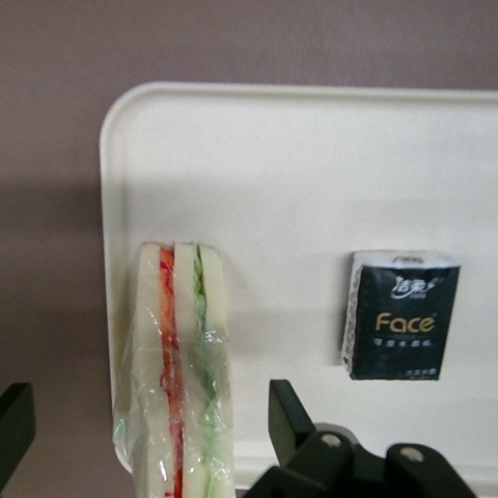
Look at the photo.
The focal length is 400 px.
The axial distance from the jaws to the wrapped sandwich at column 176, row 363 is 0.04 m.
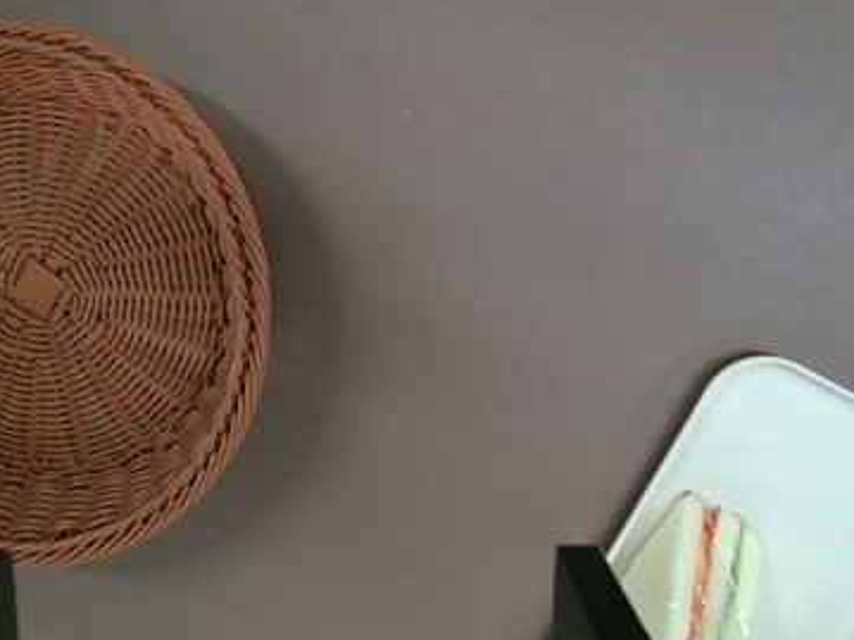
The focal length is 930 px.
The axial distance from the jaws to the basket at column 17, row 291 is 0.36 m.
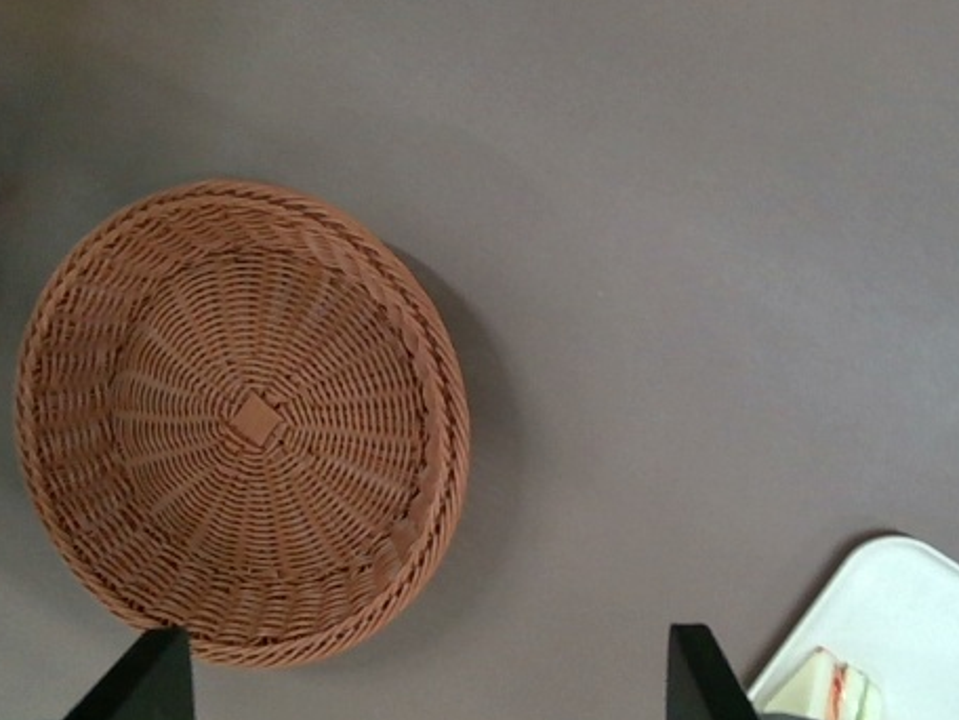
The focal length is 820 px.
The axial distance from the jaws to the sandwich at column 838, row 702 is 0.29 m.
